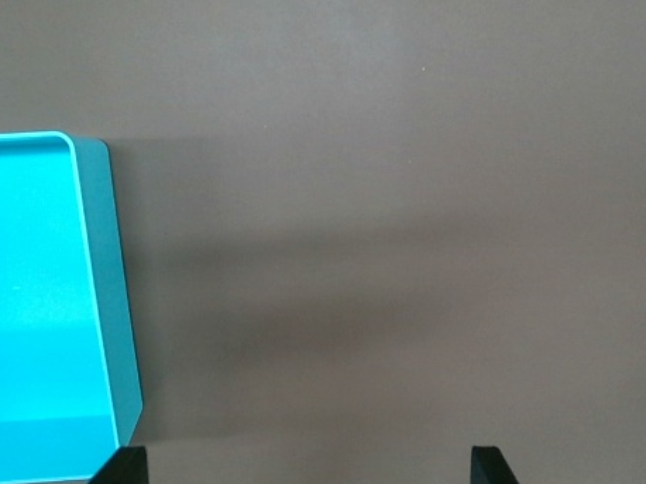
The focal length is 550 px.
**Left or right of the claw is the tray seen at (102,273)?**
left

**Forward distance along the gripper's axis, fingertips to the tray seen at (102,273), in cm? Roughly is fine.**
34 centimeters

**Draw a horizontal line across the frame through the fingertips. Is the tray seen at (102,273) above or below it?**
above

